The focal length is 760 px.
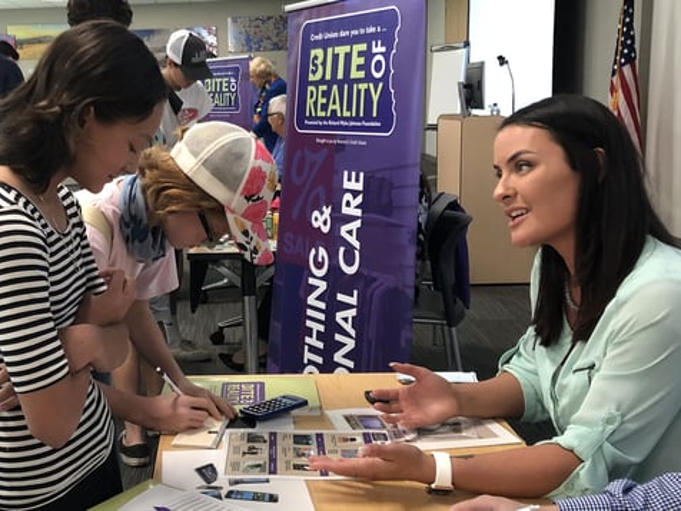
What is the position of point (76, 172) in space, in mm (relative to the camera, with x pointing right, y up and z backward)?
(-374, 118, -1065)

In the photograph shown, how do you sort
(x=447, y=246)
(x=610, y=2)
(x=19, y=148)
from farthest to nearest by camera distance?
(x=610, y=2), (x=447, y=246), (x=19, y=148)

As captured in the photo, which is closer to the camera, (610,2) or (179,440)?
(179,440)

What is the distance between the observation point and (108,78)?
39.0 inches

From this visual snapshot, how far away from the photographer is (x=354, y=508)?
114 centimetres

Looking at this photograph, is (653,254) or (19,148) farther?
(653,254)

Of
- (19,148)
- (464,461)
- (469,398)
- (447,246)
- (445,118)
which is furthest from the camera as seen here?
(445,118)

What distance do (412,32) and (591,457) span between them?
5.06 feet

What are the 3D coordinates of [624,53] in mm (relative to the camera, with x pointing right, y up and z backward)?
(1490, 1060, -4079)

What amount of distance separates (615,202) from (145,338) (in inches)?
37.9

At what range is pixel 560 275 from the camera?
5.00 feet

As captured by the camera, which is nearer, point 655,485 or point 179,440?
point 655,485

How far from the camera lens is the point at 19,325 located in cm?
93

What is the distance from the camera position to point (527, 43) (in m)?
6.17

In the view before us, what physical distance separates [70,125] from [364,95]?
1.63 metres

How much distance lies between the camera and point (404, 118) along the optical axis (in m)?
2.39

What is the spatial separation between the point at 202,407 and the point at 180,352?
2800 mm

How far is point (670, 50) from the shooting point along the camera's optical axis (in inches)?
151

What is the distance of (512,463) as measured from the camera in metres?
1.21

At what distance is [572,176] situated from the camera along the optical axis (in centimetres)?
134

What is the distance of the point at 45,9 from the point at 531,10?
10607 millimetres

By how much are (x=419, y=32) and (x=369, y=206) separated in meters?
0.57

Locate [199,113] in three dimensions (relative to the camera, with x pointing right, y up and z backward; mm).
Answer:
(-823, 827, -4415)
